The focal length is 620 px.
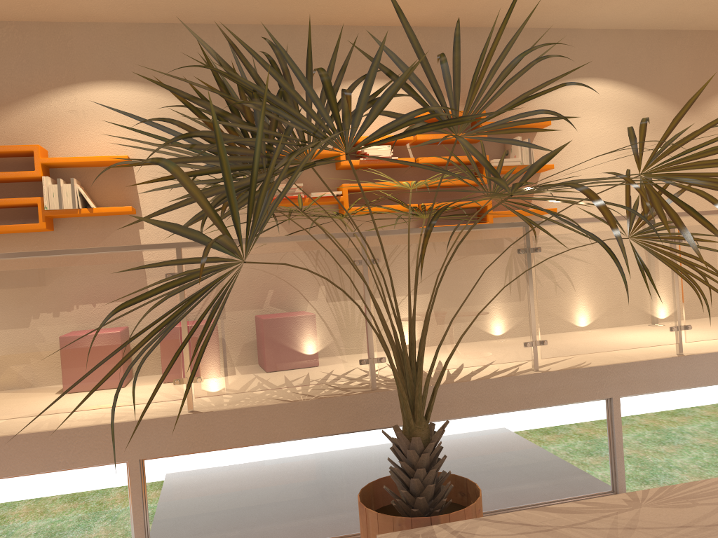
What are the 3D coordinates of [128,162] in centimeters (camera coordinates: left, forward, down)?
(93, 251, -43)

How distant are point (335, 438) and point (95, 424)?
1249 mm

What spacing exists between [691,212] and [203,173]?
177 centimetres

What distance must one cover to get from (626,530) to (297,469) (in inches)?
67.3

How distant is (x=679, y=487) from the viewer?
8.90ft

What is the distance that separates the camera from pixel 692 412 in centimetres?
394

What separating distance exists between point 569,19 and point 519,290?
2.75 metres

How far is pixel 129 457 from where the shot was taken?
3169 mm

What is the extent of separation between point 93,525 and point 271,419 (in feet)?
3.37

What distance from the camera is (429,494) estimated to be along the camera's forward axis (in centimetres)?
276

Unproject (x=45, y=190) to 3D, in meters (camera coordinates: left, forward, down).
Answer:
(2.12, 4.21, -0.53)

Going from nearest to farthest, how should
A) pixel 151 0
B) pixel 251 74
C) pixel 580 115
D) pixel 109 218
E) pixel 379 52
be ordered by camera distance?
1. pixel 379 52
2. pixel 251 74
3. pixel 151 0
4. pixel 109 218
5. pixel 580 115

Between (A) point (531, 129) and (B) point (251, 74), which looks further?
(A) point (531, 129)

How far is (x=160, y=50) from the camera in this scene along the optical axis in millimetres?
4610

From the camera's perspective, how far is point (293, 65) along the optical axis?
1.72 meters

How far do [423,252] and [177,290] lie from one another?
2.16 feet

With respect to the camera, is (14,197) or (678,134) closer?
(678,134)

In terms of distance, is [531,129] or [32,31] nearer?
[531,129]

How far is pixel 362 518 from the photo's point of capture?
2.81 m

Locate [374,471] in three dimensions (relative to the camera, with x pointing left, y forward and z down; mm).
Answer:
(-88, 3488, 1139)

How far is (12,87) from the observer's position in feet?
14.4

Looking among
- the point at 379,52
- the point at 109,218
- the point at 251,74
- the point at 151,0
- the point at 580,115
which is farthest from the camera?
the point at 580,115

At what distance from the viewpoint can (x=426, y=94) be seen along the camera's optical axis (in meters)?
2.22
